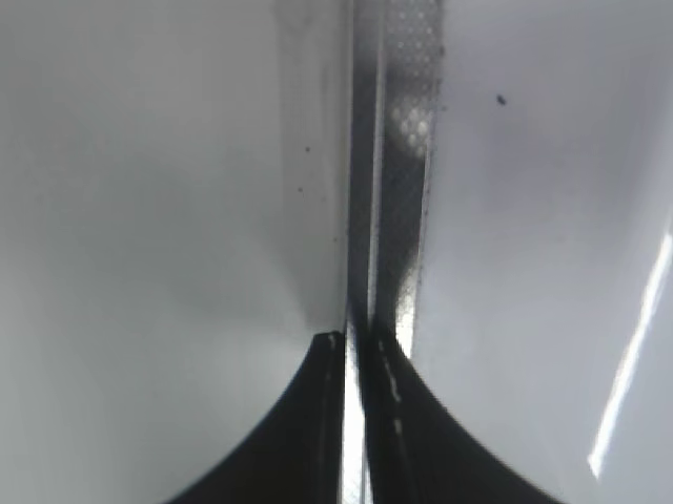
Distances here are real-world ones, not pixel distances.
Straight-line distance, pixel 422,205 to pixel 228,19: 52 millimetres.
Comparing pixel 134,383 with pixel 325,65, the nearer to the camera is pixel 325,65.
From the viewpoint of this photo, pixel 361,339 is 122 millimetres away.
